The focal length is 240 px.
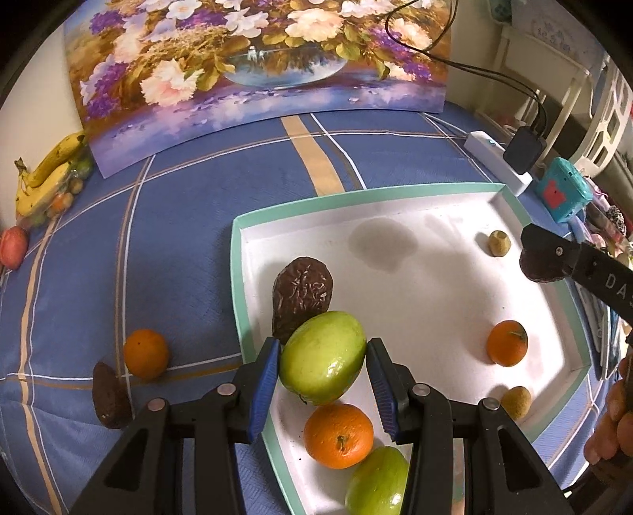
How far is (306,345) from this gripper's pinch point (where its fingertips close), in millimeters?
30

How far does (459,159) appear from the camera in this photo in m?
0.266

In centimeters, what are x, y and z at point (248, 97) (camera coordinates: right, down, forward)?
(-9.7, -24.3, 24.9)

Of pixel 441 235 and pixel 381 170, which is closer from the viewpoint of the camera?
pixel 441 235

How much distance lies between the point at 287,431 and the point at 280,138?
0.295 meters

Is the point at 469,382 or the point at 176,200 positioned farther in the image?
the point at 176,200

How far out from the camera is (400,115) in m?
0.313

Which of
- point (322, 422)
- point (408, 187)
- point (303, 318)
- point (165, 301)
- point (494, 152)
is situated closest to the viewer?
point (322, 422)

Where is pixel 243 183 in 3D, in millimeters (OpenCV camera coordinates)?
(-74, -93, 216)

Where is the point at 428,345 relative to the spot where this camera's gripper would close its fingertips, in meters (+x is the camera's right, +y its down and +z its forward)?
(0.077, 0.013, 0.025)

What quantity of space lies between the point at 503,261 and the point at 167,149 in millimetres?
440

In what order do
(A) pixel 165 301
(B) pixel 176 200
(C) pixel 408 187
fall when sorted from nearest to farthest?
(A) pixel 165 301 < (C) pixel 408 187 < (B) pixel 176 200

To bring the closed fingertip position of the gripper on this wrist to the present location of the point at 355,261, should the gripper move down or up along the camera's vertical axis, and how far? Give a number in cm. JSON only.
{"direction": "up", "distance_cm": 4.8}

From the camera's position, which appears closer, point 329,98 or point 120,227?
point 120,227

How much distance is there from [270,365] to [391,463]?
0.089m

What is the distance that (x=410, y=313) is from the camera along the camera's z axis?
167 millimetres

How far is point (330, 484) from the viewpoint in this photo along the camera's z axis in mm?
113

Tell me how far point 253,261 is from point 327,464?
0.146m

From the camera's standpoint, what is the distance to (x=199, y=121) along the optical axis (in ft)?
0.821

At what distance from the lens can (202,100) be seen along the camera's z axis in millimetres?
229

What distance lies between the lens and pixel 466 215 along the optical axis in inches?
8.46

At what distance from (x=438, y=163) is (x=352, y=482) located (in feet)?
1.073

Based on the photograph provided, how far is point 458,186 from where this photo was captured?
0.198 meters

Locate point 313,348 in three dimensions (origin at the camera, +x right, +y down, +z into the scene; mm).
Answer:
(-3, 30, 101)

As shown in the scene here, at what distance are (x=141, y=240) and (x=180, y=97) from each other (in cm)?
20.3

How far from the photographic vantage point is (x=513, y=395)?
0.122 meters

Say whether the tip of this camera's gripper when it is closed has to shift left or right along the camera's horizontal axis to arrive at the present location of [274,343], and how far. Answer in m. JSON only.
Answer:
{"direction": "left", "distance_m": 0.021}
